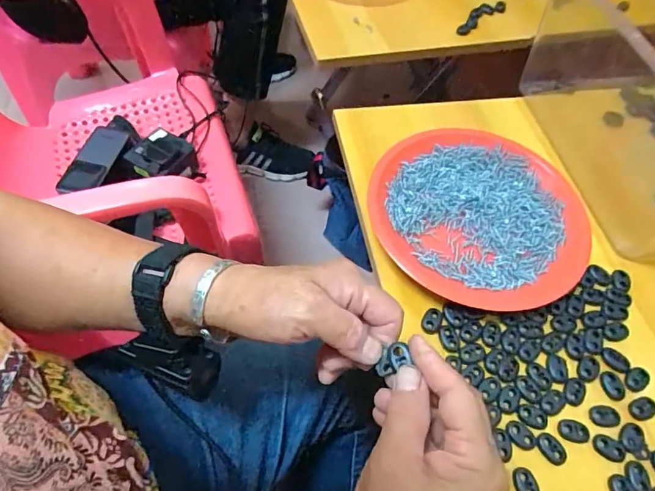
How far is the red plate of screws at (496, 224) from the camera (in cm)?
40.8
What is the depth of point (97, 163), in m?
0.63
